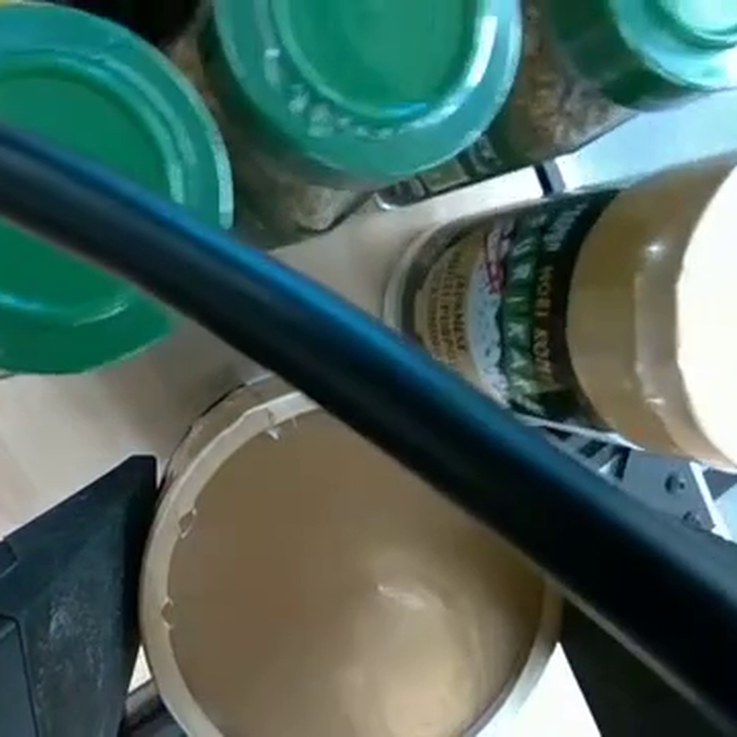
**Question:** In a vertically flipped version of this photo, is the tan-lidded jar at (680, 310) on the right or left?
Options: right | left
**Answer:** right

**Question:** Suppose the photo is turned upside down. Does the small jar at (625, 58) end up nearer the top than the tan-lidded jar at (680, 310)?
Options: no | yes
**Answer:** no

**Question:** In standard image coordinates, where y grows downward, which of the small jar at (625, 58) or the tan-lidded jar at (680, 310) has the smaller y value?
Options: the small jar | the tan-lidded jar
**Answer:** the small jar

